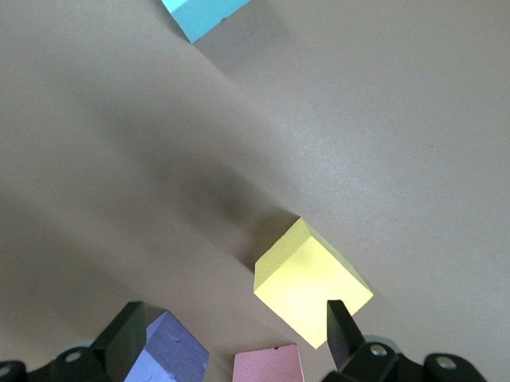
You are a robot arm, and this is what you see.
To be in line with the light blue block at (x=197, y=16), the fingertips should slide 3cm to the left.
The gripper is lined up with the purple block at (x=172, y=356) once it moves 6cm to the left and 8cm down.
The displacement from the fingertips to the pink block at (x=275, y=364) in the end-effector frame is 3cm to the right, 10cm down and 9cm forward.
